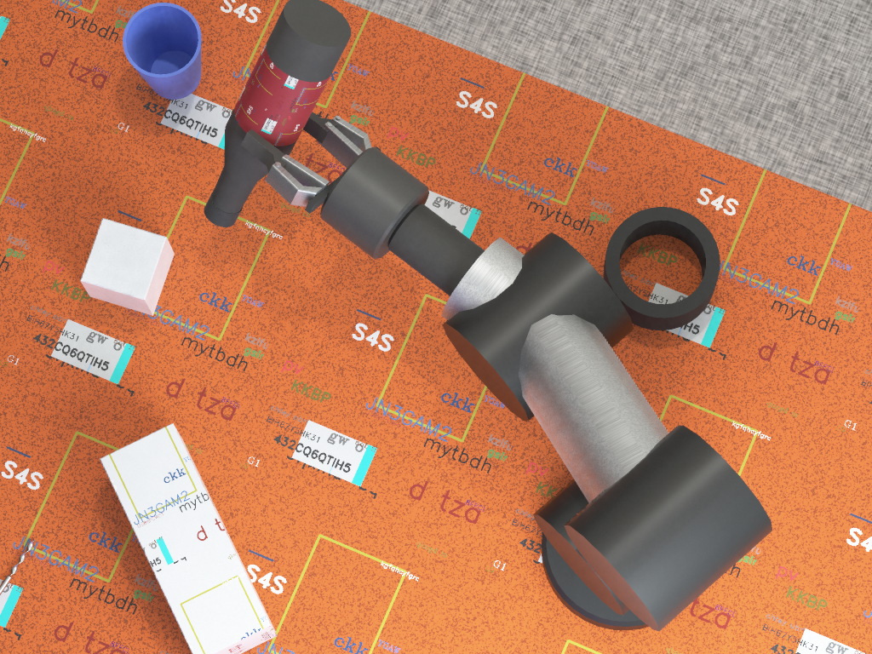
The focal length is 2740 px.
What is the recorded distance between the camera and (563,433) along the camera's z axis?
216.9 cm

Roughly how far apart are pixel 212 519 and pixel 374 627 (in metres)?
0.17

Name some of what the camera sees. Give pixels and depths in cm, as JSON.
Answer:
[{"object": "cup", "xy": [165, 48], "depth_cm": 249.2}, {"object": "bottle", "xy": [278, 98], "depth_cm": 227.4}]

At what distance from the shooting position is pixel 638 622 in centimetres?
233.8

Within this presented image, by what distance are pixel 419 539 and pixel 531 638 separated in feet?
0.43

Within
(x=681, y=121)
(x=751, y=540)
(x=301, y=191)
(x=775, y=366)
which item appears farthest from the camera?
(x=681, y=121)

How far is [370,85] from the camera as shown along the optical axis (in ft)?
8.17

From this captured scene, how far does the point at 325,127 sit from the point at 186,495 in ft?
1.10

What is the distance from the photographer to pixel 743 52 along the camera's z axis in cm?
319.1

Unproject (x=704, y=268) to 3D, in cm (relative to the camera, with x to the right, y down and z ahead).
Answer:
(23.7, -5.1, 241.0)

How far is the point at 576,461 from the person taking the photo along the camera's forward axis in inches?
84.61

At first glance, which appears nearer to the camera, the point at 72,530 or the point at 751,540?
the point at 751,540

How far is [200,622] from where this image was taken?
7.568 feet

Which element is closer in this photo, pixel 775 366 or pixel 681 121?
pixel 775 366

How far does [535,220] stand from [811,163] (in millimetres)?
787

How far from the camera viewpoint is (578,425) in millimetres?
2155

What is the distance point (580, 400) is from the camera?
2165 mm

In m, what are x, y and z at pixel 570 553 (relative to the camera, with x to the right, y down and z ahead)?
(0.108, 0.182, 2.196)
